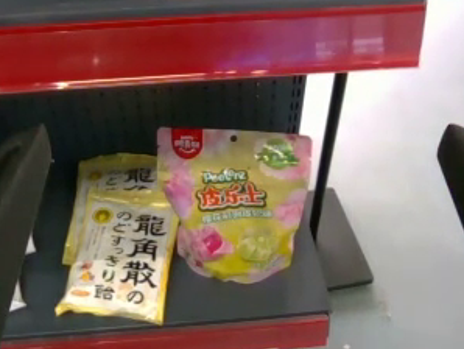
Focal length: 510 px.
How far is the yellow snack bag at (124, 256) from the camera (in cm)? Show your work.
True span ~ 12.1 cm
Edges: (78, 249), (169, 263)
Span in the image = sqrt((169 - 78)**2 + (263 - 249)**2) = 92 px
Distance from the camera = focal length * true span / span in the image = 510 * 12.1 / 92 = 67.1 cm
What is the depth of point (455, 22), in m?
2.018
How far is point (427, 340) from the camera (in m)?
1.167
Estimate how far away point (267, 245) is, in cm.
63.4
